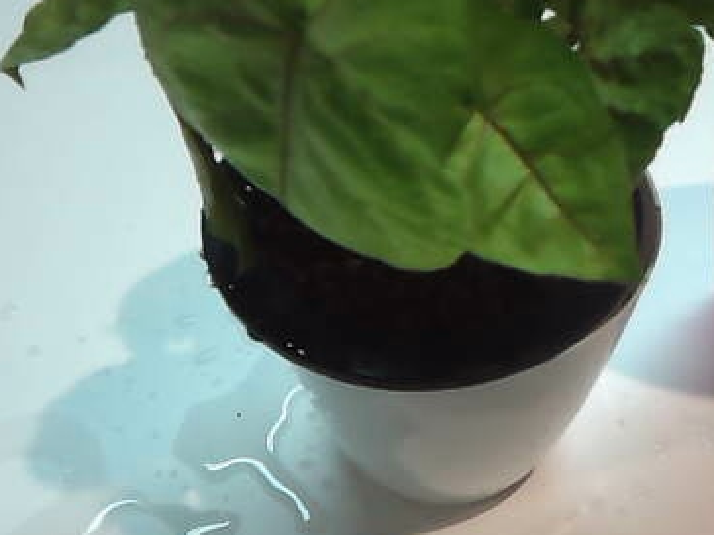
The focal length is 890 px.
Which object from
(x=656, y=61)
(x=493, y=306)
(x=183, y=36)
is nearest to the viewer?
(x=183, y=36)

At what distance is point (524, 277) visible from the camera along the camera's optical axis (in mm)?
250

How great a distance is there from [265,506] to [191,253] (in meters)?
0.14

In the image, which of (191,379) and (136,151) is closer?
(191,379)

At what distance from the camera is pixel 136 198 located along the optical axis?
0.47 metres

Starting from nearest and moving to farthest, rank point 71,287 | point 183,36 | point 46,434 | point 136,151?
1. point 183,36
2. point 46,434
3. point 71,287
4. point 136,151

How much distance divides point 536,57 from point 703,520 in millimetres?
245

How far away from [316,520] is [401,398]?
12.5 centimetres

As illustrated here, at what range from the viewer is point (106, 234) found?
17.84 inches

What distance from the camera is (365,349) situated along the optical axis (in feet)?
0.78

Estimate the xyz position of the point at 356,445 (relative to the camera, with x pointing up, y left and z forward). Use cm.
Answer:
(-6.1, 0.1, 30.2)

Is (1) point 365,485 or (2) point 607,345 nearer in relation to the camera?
(2) point 607,345

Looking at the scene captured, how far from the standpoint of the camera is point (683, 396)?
36.9 cm

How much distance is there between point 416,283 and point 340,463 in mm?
135

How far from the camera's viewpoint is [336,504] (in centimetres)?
34.8

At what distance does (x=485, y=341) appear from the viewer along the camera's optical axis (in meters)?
0.24

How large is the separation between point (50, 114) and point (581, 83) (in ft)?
1.36

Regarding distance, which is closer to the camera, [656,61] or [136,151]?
[656,61]

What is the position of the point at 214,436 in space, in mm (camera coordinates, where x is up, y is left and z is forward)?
(-70, 58, 373)

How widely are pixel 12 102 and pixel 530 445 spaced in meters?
0.36

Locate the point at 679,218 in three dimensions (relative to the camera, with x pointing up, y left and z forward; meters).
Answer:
(0.026, -0.163, 0.439)

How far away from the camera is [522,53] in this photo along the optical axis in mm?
155

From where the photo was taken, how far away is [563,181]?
0.496ft
